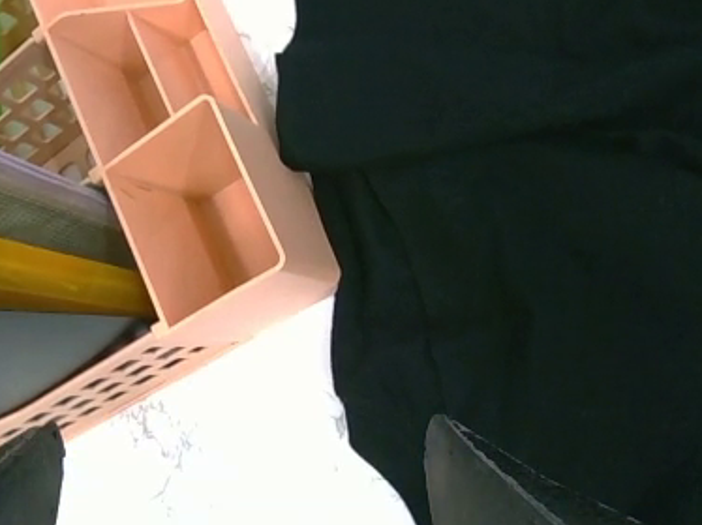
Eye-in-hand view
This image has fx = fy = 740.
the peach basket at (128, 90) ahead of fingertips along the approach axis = 28 centimetres
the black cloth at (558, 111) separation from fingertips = 25 centimetres
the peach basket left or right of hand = Left
